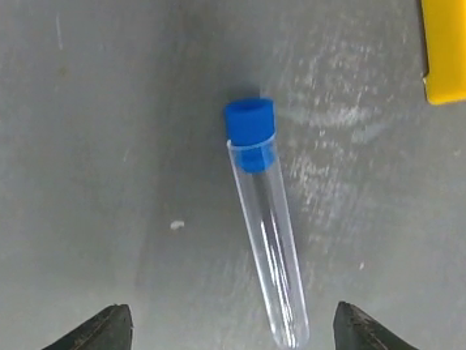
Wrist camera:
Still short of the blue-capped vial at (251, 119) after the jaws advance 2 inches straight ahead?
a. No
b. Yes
a.
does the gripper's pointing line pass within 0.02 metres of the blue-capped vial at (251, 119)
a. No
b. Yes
a.
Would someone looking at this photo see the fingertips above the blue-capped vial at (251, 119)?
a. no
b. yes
a.
